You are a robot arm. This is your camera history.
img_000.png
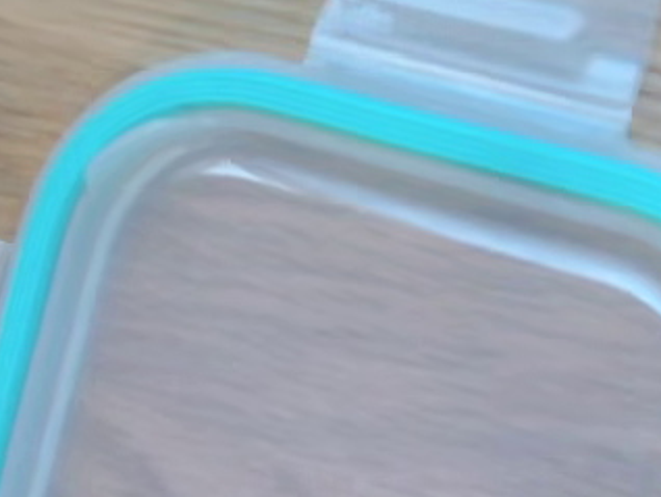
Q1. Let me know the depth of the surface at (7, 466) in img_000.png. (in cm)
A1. 20.3

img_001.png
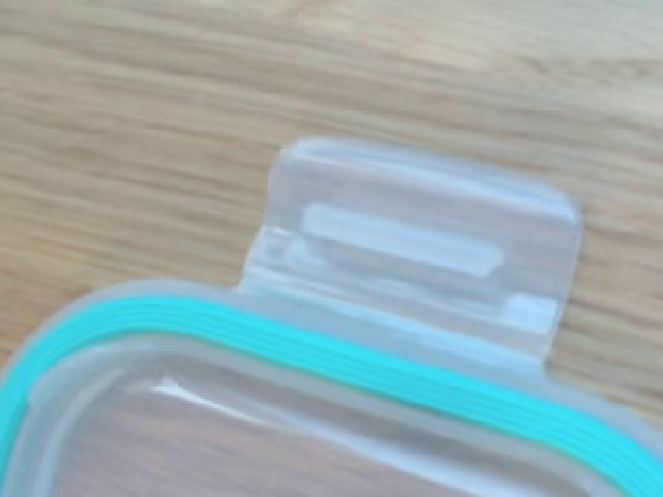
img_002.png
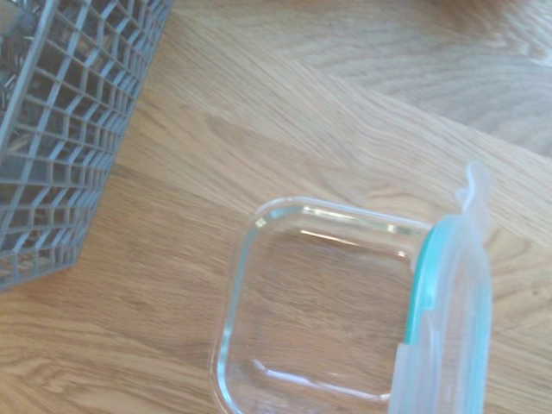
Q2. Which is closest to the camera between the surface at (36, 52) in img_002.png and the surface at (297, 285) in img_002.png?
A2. surface at (36, 52) in img_002.png

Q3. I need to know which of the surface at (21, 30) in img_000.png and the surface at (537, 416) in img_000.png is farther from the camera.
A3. surface at (21, 30) in img_000.png

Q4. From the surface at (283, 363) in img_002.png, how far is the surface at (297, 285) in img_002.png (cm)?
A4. 4.9

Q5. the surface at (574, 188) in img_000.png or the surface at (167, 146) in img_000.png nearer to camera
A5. surface at (574, 188) in img_000.png

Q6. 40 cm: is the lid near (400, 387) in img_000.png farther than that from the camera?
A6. nope

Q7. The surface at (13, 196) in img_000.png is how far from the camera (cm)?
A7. 21.1

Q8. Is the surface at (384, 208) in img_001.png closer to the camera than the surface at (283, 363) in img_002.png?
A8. yep

